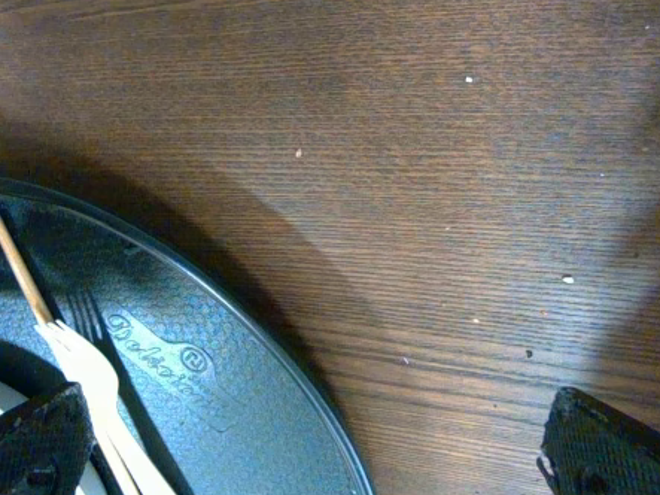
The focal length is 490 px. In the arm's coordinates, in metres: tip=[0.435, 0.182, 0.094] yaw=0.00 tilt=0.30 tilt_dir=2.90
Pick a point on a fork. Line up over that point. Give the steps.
Fork: pixel (85, 366)
Where the gripper would land: (395, 234)
Gap right in the picture ≈ -0.156 m
Gap up in the picture ≈ -0.089 m
Picture right, in the arm's axes = (cos(yaw), sin(yaw)) = (cos(0.00), sin(0.00)) = (1.000, 0.000)
Picture up, in the arm's axes = (-sin(yaw), cos(yaw)) = (0.000, 1.000)
Move = gap right * picture right + gap up * picture up = -0.156 * (1.000, 0.000) + (-0.089) * (0.000, 1.000) = (-0.156, -0.089) m
Target = tip + move = (0.435, 0.182) + (-0.156, -0.089) = (0.279, 0.093) m
Length of the move = sqrt((-0.156)^2 + (-0.089)^2) = 0.180 m
Lined up already (within 0.02 m)? 0.180 >= 0.02, so no
